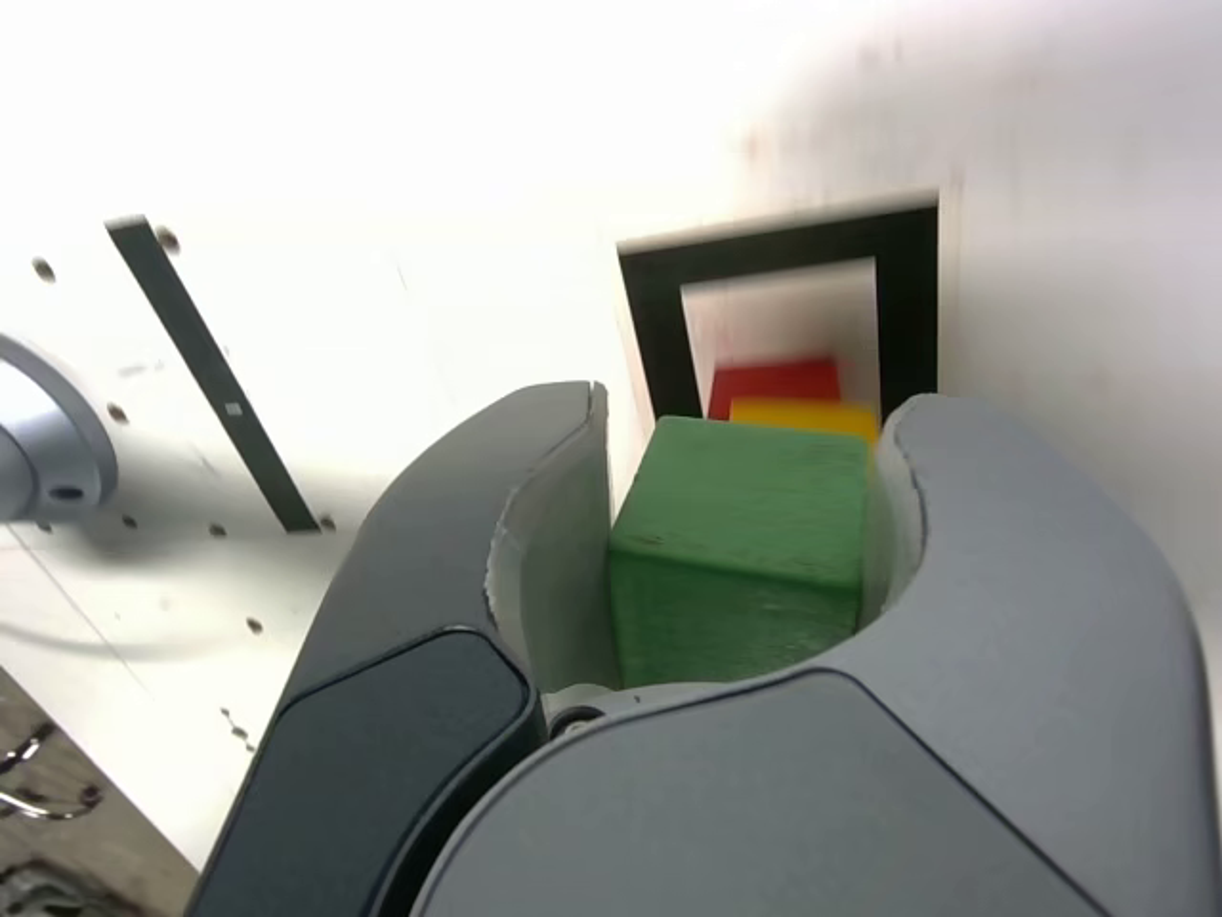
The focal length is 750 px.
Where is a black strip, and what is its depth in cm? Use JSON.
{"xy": [134, 237], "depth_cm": 27.8}
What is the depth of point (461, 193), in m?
0.244
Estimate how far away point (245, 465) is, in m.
0.334
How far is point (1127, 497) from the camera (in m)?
0.258
